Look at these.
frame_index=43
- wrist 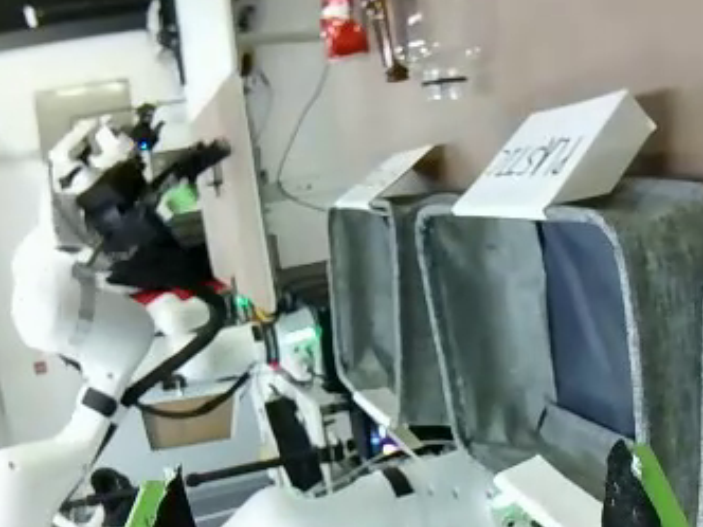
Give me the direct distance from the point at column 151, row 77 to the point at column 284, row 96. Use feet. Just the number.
9.8

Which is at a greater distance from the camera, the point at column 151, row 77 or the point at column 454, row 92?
point at column 151, row 77

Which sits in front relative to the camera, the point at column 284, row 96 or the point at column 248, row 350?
point at column 248, row 350

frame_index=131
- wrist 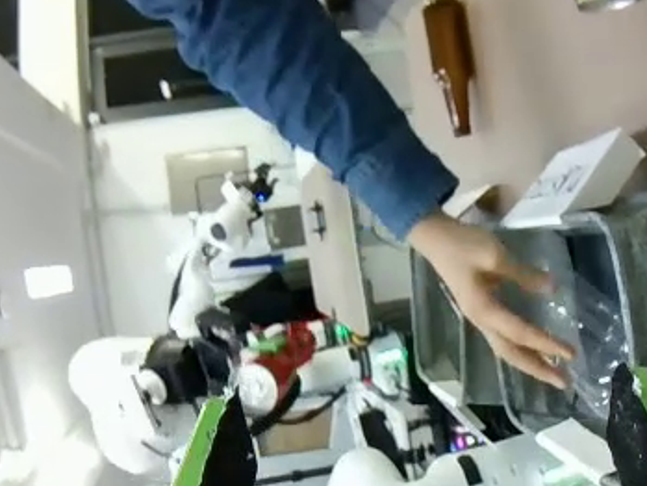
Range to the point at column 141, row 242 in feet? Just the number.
19.1

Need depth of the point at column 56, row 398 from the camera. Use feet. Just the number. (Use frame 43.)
18.0

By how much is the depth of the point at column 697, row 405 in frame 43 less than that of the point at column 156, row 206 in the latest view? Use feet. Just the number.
18.0

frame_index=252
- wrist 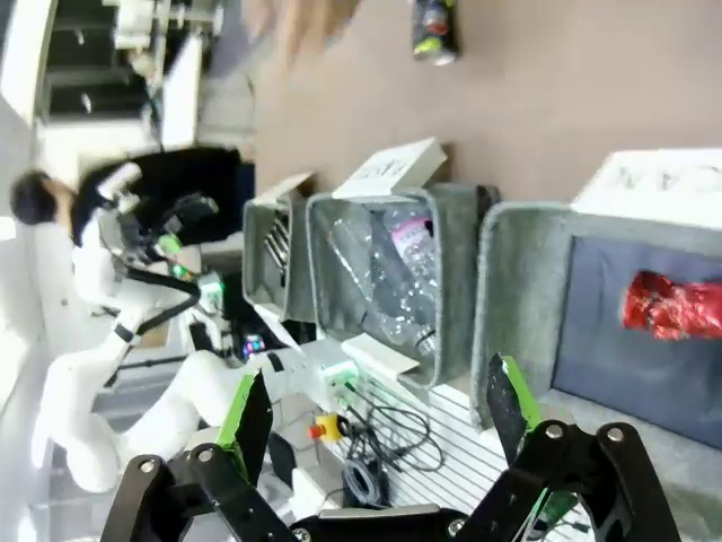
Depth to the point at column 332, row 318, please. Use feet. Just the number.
2.2

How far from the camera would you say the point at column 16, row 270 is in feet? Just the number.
11.0

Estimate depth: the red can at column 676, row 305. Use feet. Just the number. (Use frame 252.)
0.8

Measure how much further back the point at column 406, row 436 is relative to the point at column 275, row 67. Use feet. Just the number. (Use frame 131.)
4.9

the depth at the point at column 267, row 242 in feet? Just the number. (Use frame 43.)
6.7

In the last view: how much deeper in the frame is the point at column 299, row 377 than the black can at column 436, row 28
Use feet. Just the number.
1.7

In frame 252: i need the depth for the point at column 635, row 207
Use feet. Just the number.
0.8

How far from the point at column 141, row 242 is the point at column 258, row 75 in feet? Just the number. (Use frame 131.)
17.9

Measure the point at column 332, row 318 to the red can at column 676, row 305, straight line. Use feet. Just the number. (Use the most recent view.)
1.6

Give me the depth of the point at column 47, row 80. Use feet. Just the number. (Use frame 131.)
17.3

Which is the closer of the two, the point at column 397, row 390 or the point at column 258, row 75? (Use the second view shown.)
point at column 258, row 75

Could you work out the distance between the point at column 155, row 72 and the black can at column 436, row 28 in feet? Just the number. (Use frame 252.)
16.6

